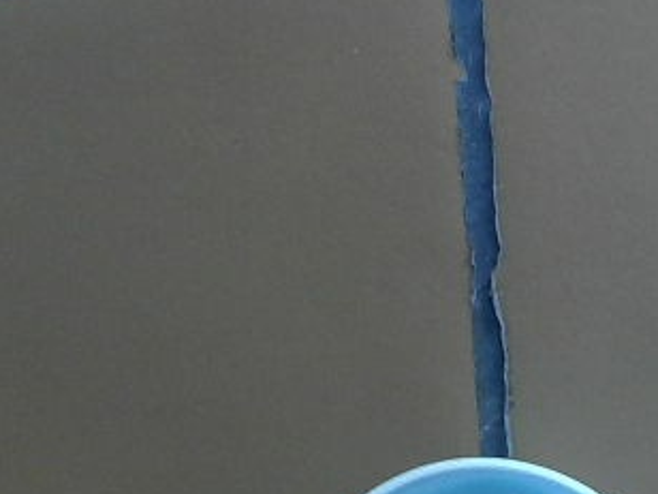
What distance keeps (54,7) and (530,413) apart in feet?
0.604

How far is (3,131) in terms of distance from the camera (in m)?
0.304

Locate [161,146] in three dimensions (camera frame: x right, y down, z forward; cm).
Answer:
(-4.8, -2.9, 29.3)

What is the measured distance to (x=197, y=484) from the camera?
0.277 meters

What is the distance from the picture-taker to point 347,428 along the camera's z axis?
0.270 meters

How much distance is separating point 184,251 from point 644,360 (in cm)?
13.1

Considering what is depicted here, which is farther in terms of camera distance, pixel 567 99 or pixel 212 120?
pixel 212 120

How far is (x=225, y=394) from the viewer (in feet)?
0.915

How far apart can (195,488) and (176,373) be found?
0.105 feet

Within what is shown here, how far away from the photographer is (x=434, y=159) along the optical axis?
0.900ft

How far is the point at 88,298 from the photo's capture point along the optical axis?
0.955 ft

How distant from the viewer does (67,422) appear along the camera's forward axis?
288 mm

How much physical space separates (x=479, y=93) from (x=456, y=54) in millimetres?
13

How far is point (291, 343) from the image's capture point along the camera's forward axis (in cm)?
27.7

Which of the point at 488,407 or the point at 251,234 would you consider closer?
the point at 488,407

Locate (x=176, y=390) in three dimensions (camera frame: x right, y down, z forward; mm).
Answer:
(-42, 40, 282)

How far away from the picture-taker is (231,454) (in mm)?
276

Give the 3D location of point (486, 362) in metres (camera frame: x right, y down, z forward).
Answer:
(0.042, 0.031, 0.264)

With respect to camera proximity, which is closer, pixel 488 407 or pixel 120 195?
pixel 488 407

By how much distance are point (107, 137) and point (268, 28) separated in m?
0.056

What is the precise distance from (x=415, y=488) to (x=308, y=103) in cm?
12.6
